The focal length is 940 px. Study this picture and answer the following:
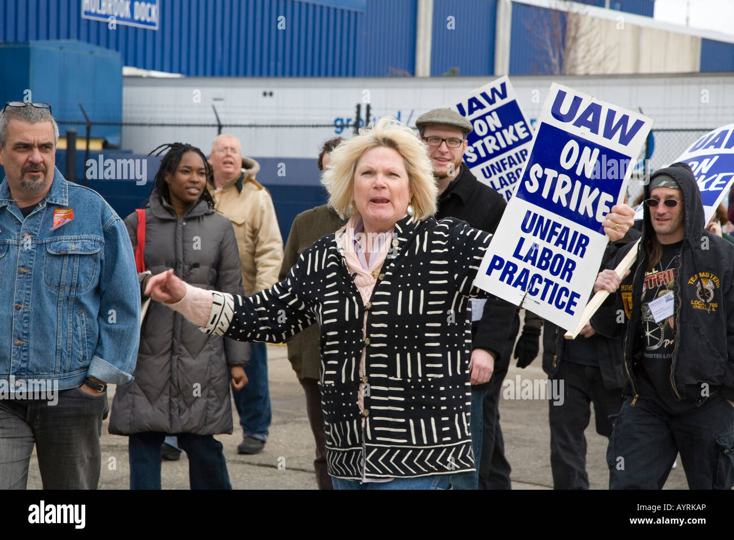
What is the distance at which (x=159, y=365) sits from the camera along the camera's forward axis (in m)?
4.69

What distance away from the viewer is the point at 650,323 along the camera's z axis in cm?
432

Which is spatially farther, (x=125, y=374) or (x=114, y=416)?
(x=114, y=416)

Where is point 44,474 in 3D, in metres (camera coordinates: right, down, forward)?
(-1.26, 0.80, 3.67)

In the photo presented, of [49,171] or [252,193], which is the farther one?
[252,193]

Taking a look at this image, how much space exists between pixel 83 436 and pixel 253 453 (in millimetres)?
3041

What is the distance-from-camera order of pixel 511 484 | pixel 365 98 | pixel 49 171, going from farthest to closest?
1. pixel 365 98
2. pixel 511 484
3. pixel 49 171

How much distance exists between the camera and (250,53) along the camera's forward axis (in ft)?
106

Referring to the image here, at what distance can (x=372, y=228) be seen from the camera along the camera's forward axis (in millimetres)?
3297

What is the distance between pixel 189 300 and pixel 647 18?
4937 centimetres

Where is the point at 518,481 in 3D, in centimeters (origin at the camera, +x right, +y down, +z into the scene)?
(98, 137, 611)

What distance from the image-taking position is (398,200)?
10.6 feet

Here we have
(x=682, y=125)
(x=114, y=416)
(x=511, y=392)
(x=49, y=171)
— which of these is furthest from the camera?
(x=682, y=125)

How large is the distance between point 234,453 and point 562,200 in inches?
154

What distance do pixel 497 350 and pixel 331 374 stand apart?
1.35 m

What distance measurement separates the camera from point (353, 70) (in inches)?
1411

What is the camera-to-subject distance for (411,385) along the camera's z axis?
3107 mm

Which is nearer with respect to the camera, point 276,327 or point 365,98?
point 276,327

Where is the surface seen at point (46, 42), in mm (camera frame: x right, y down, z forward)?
(-7490, -5303, 21984)

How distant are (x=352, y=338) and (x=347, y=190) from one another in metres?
0.55

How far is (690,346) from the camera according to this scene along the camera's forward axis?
164 inches

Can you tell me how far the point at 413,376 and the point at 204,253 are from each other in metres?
2.02

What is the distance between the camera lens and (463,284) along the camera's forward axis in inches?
125
